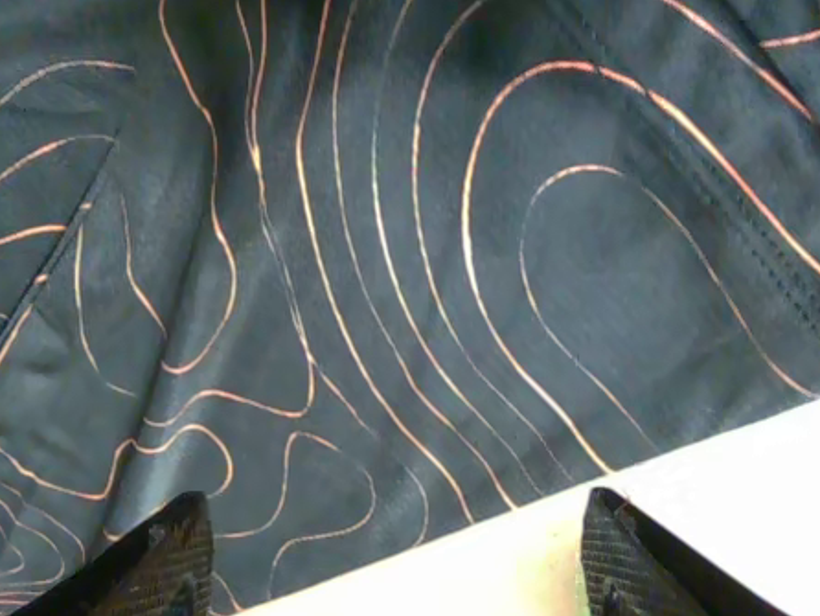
Query: Would moving the gripper 2.4 centimetres in its pointing direction leave it still before the cloth near (x=348, y=258)? Answer yes or no.
Result: Yes.
Query: Alignment to the cloth near (x=348, y=258), two components please: lateral and vertical. Roughly is fine.
Result: Left by 1 centimetre, up by 3 centimetres.
